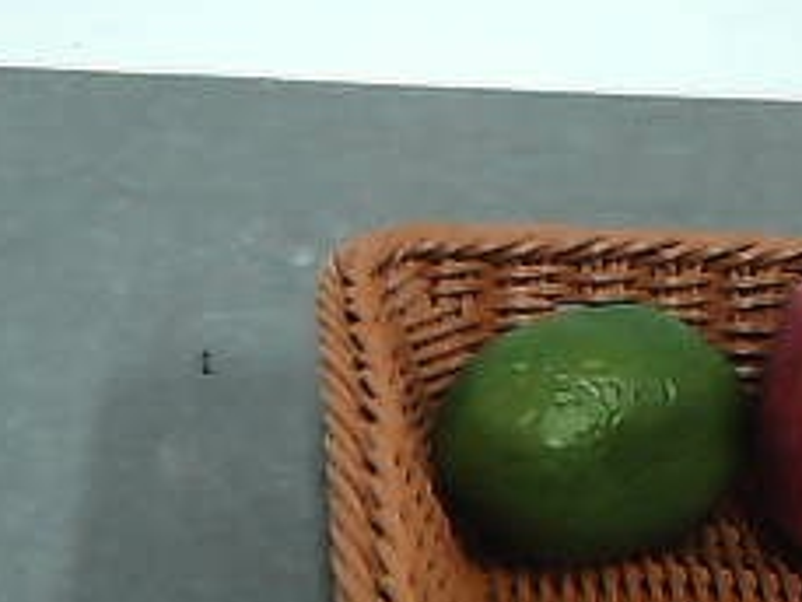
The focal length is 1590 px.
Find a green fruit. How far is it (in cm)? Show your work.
Location: (593, 425)
Edges: (436, 434), (740, 434)
Size in pixels = 740 - 436 = 304 px
Actual size ≈ 7.0 cm
Depth = focal length · actual size / size in pixels = 1590 · 7.0 / 304 = 36.6 cm
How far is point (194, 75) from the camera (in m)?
0.734
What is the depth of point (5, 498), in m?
0.404
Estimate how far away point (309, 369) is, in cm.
47.9
